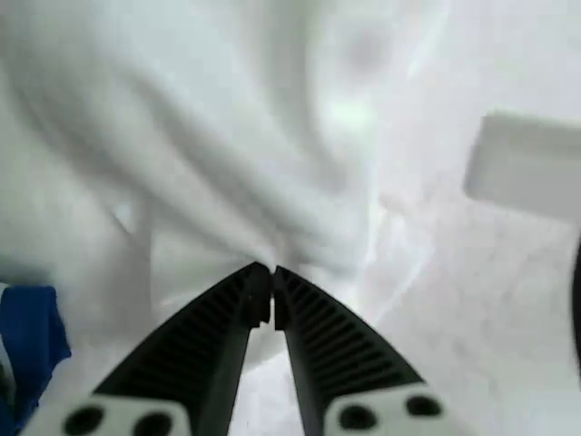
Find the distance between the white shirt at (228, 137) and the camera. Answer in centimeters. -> Somewhere near 15.4 cm.
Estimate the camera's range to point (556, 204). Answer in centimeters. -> It's roughly 17.2 cm from the lens.
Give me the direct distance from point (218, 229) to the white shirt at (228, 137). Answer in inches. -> 1.5 in
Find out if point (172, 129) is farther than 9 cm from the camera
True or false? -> true
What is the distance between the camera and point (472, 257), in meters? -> That's 0.181 m.
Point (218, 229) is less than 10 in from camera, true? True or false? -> true
